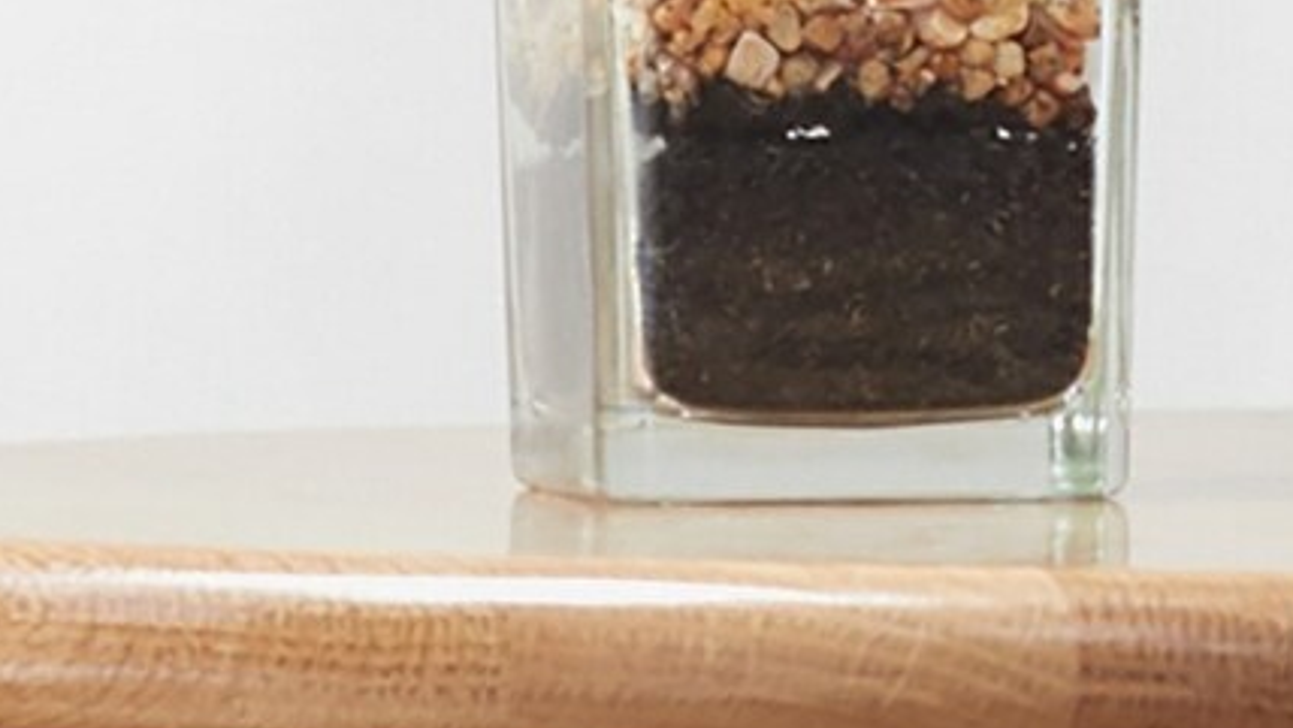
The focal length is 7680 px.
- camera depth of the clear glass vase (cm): 100.3
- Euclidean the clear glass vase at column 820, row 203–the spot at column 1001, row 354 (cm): 3.1
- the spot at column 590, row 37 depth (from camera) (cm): 101.2
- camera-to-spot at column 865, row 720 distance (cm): 82.1
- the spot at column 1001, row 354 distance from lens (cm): 100.9
